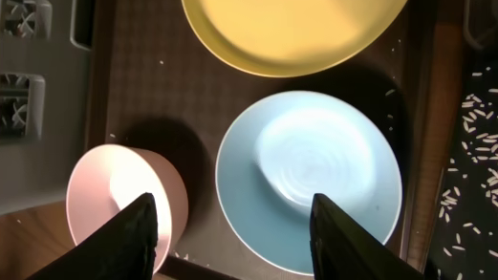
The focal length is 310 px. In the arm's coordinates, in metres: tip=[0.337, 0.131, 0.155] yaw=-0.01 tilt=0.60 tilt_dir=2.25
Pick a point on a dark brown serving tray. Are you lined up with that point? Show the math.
Dark brown serving tray: pixel (169, 95)
Spot straight below the gripper: (313, 156)
Gap right in the image ≈ -0.133 m
Gap up in the image ≈ 0.050 m
Image right, in the arm's axes = (cos(yaw), sin(yaw)) = (cos(-0.01), sin(-0.01)) = (1.000, -0.010)
Image up, in the arm's axes = (-sin(yaw), cos(yaw)) = (0.010, 1.000)
Move = gap right × image right + gap up × image up = -0.133 × (1.000, -0.010) + 0.050 × (0.010, 1.000) = (-0.133, 0.051) m
Target = tip + move = (0.337, 0.131) + (-0.133, 0.051) = (0.204, 0.182) m
Distance to move = √((-0.133)² + 0.051²) = 0.142 m
Lined up (within 0.02 m)? 0.142 ≥ 0.02, so no
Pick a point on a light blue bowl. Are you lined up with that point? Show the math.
Light blue bowl: pixel (303, 147)
Spot straight below the gripper: (313, 156)
Gap right in the image ≈ -0.007 m
Gap up in the image ≈ 0.006 m
Image right, in the arm's axes = (cos(yaw), sin(yaw)) = (cos(-0.01), sin(-0.01)) = (1.000, -0.010)
Image up, in the arm's axes = (-sin(yaw), cos(yaw)) = (0.010, 1.000)
Move = gap right × image right + gap up × image up = -0.007 × (1.000, -0.010) + 0.006 × (0.010, 1.000) = (-0.007, 0.006) m
Target = tip + move = (0.337, 0.131) + (-0.007, 0.006) = (0.330, 0.137) m
Distance to move = √((-0.007)² + 0.006²) = 0.009 m
Lined up (within 0.02 m)? 0.009 < 0.02, so yes
